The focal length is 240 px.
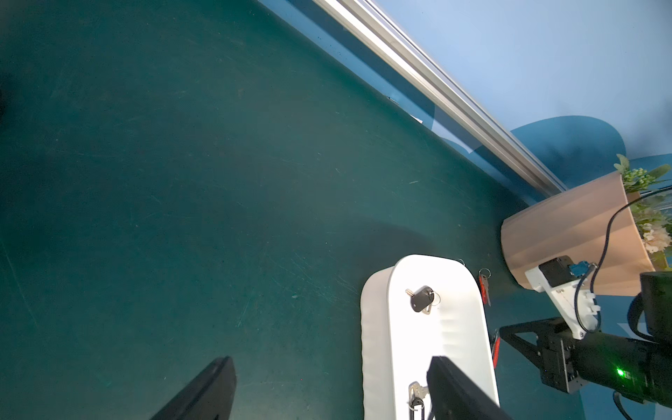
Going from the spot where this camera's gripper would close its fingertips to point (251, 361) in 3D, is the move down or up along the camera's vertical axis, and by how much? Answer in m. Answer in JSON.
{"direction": "down", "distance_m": 0.066}

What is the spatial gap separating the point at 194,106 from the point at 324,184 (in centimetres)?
15.4

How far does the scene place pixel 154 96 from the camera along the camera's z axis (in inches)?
8.60

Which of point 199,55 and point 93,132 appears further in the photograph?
point 199,55

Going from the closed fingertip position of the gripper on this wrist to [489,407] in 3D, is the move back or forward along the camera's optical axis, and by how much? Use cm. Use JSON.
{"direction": "back", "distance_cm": 3.1}

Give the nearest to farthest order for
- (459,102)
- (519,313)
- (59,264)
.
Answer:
(59,264)
(459,102)
(519,313)

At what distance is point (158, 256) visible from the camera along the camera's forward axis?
0.633ft

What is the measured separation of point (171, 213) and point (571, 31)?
51.6cm

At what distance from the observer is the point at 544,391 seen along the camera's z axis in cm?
43.4

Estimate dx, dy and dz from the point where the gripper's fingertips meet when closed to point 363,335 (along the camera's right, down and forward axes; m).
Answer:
(0.035, 0.069, 0.168)

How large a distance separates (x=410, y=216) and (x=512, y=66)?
0.848ft

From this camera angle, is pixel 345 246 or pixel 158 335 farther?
pixel 345 246

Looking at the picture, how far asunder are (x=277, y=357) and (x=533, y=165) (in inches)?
20.29

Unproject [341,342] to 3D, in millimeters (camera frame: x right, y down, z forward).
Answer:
(10, 123, 255)

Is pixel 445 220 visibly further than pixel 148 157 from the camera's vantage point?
Yes

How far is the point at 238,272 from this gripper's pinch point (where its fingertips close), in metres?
0.152

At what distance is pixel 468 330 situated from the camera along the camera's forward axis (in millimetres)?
290

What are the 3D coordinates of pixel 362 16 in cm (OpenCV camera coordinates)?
(3.7, -23.6, 28.8)

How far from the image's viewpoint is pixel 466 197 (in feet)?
1.463

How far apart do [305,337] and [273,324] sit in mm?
36

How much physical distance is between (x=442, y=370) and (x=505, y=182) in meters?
0.583

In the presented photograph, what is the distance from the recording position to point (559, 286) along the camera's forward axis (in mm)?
286

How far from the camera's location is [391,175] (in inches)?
13.99

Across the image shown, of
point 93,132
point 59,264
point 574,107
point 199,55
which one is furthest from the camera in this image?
point 574,107

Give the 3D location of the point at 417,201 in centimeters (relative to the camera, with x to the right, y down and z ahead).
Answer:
(13.5, -3.0, 37.2)

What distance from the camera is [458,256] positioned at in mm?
393

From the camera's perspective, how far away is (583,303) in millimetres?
284
